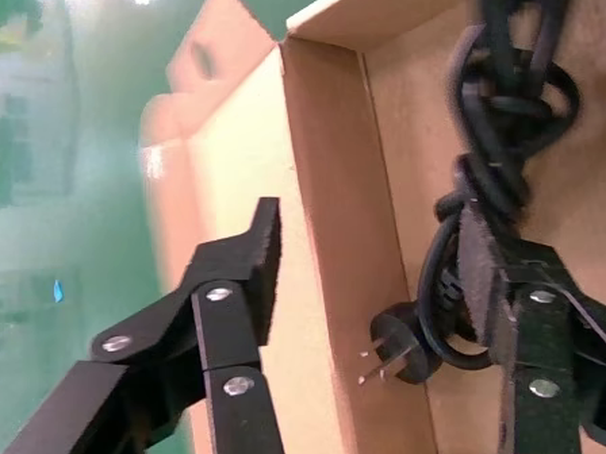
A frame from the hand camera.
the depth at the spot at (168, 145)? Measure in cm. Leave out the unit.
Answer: 43.5
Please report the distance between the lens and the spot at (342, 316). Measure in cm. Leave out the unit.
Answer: 26.8
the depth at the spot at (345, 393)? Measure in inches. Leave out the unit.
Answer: 10.4
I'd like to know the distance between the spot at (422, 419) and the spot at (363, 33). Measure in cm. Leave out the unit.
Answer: 18.6
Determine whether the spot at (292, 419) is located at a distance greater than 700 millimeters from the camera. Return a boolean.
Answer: false
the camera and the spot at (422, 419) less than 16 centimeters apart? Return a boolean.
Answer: false
